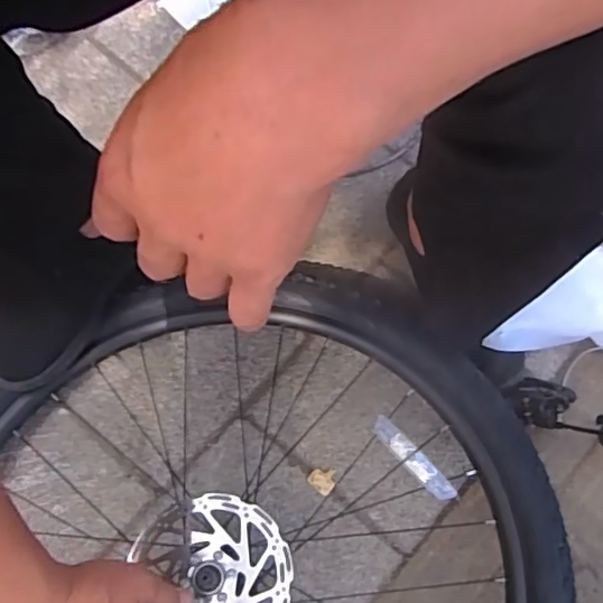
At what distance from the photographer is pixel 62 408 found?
0.747m

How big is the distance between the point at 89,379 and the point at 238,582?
31.5cm

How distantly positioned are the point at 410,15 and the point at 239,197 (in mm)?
91

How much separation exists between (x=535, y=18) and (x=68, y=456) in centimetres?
67.0

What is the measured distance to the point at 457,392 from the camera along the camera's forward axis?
635 millimetres

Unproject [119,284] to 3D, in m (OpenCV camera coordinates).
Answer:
(-0.196, -0.013, 0.719)

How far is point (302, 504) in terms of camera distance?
0.667 metres

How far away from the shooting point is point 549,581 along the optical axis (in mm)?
535

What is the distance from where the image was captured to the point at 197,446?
0.712m

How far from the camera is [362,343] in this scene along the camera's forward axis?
26.88 inches

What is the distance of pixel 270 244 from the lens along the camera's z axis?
0.282m

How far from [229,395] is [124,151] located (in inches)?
19.09

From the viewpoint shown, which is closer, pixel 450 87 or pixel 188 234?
pixel 450 87

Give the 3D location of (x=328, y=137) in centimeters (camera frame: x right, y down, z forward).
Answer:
(1.1, -5.8, 24.4)

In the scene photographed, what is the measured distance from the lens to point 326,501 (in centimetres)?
66.9

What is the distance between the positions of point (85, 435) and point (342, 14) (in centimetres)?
61.5

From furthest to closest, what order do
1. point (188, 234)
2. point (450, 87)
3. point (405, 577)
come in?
1. point (405, 577)
2. point (188, 234)
3. point (450, 87)

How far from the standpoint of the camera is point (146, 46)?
91.3 cm

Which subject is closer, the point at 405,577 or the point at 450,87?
the point at 450,87

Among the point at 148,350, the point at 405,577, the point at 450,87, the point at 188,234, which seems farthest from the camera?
the point at 148,350

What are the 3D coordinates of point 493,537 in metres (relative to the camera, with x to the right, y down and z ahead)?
(0.207, 0.255, 0.636)

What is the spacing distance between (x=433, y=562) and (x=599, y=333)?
0.311 m
